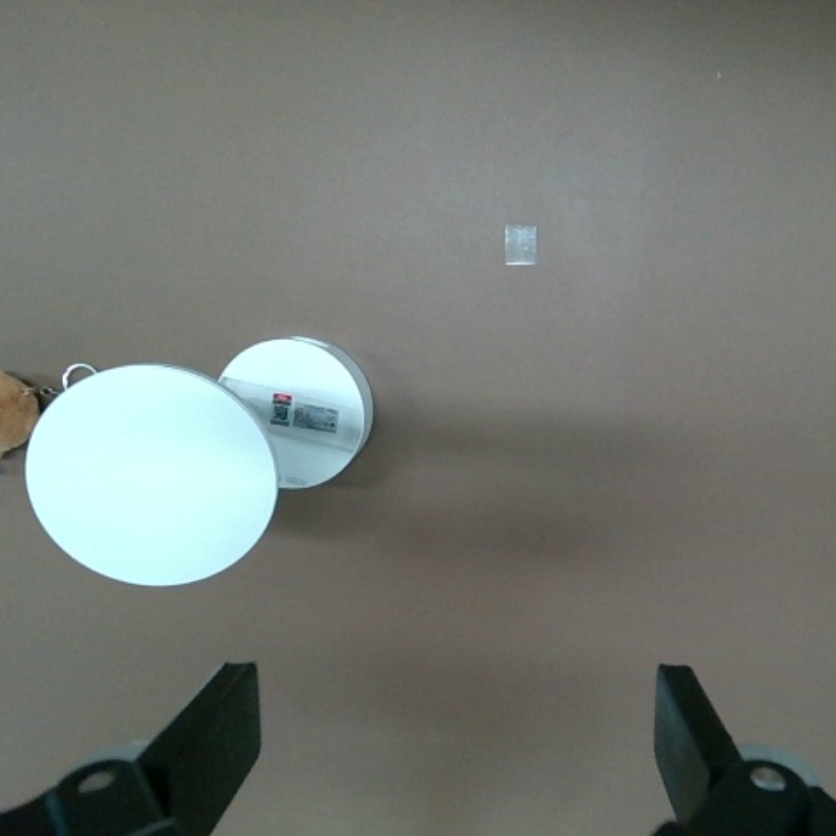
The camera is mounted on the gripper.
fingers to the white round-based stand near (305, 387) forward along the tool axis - 360 mm.
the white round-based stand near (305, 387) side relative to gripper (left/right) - Left.
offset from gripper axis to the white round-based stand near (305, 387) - Left: 141 mm, up: 60 mm.
